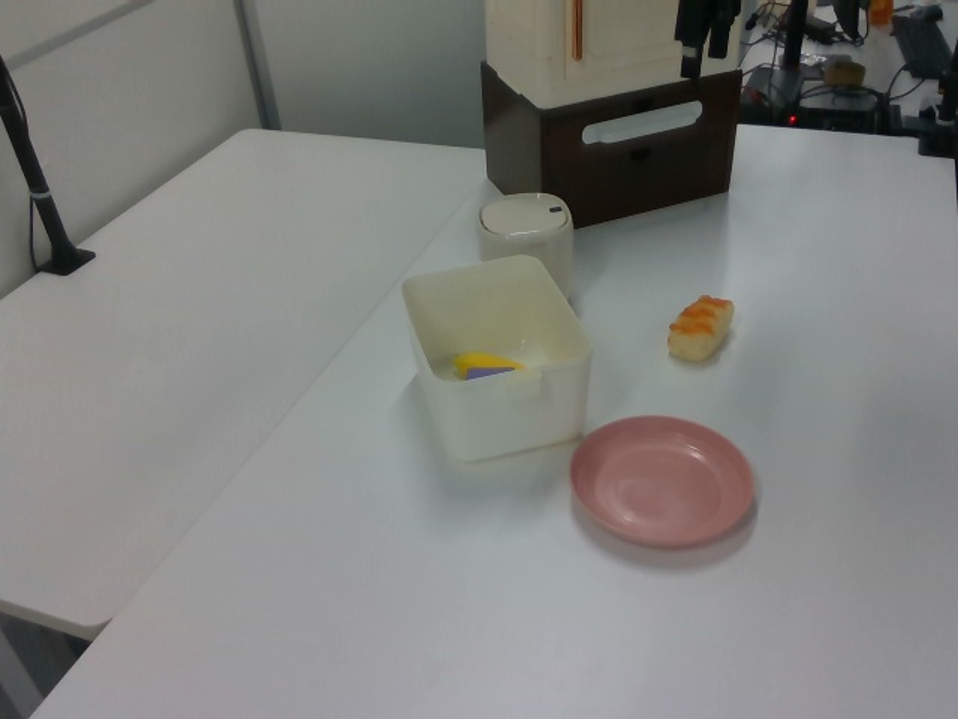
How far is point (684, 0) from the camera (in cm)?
99.4
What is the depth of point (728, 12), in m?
1.07
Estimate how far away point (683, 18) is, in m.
1.00
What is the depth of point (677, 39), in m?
1.01
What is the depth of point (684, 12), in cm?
99.8
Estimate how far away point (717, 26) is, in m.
1.10
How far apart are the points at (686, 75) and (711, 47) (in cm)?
9.3
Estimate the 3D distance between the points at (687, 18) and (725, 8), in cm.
10.5
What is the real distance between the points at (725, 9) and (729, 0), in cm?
2.3
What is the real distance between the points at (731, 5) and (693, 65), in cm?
9.4
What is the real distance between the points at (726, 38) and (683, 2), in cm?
13.0
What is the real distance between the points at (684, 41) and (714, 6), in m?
0.06
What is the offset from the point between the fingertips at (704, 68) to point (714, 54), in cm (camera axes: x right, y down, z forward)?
2.0, -2.6, 2.9
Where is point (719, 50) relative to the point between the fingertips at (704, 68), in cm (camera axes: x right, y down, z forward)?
2.4, -2.9, 2.4
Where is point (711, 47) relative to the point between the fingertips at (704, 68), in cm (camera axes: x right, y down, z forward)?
1.6, -3.4, 2.7
